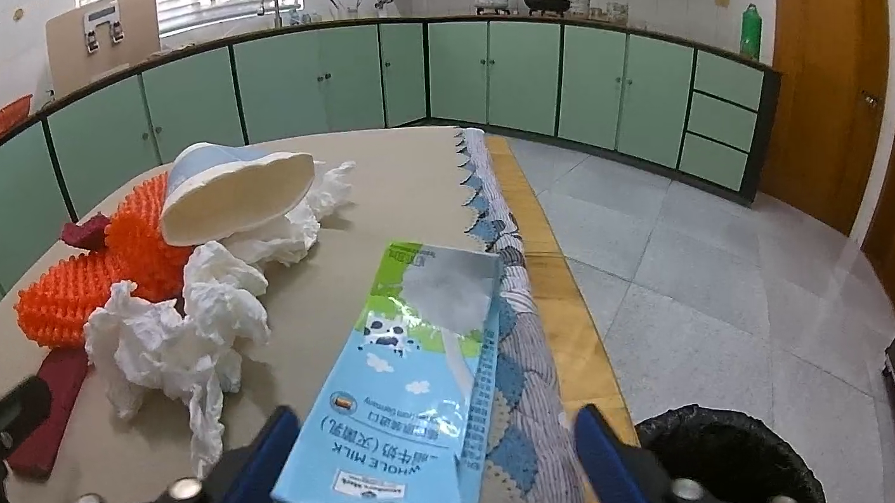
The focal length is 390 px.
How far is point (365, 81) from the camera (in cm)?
189.3
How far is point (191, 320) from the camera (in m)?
0.120
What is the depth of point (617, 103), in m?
1.676
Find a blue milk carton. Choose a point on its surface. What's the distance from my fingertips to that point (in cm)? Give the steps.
Where the fingertips would meet: at (442, 416), depth ≈ 12.9 cm
Blue milk carton: at (380, 476), depth ≈ 8.9 cm
Ahead = object depth − fingertip depth = 8.9 − 12.9 = -4.0 cm
Right of the fingertips ≈ -1.5 cm
Down from the fingertips ≈ 0.4 cm
Distance = √(ahead² + right² + down²) = √((-4.0)² + (-1.5)² + 0.4²) = 4.3 cm
